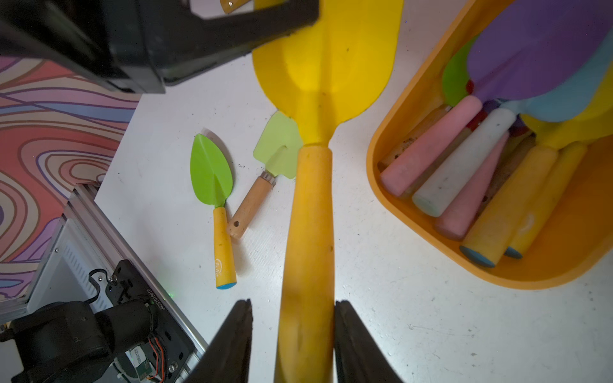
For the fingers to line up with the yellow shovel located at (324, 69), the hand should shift 15mm to the right.
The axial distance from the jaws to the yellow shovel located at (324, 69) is 73mm.
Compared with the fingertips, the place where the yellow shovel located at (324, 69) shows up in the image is higher.
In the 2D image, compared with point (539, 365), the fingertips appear higher.
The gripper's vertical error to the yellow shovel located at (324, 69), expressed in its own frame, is 91mm up.
